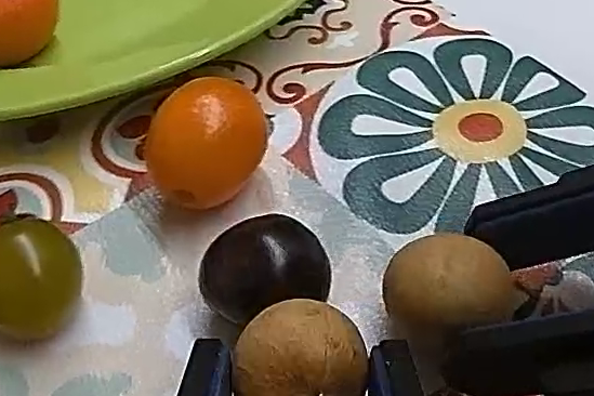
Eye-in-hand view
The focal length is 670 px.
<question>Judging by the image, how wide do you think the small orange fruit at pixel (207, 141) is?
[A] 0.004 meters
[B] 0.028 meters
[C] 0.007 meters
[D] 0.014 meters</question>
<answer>B</answer>
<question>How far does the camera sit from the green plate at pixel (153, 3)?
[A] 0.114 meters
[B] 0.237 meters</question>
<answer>B</answer>
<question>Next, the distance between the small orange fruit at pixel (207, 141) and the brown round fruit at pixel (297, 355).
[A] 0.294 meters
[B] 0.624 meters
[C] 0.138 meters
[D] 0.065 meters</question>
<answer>D</answer>
